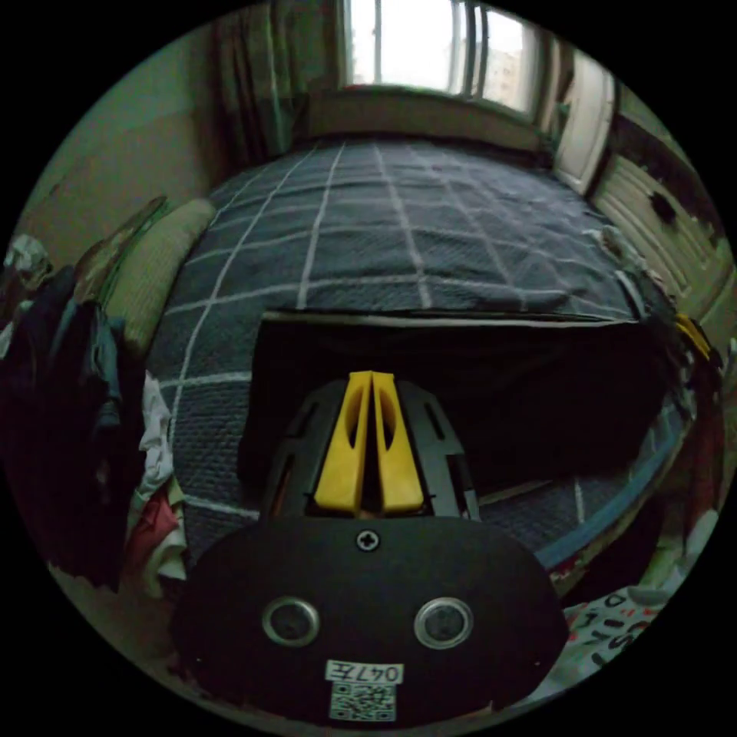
greater camera distance (the surface at 427,238, the surface at 373,306)	The surface at 427,238
greater camera distance (the surface at 461,214, the surface at 354,275)	The surface at 461,214
greater camera distance (the surface at 204,361, the surface at 498,431)	The surface at 204,361
